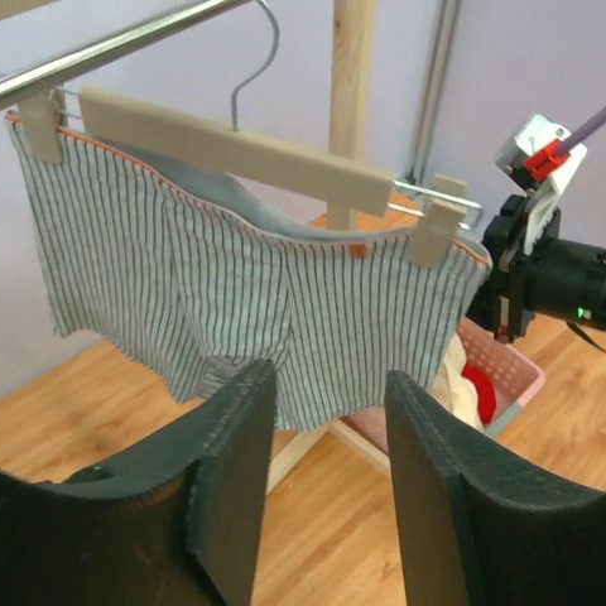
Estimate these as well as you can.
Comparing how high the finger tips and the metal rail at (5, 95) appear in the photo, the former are lower.
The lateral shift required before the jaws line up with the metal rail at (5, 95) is 12 cm to the left.
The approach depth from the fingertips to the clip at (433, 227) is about 14 cm.
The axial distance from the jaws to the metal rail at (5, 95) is 10 cm.
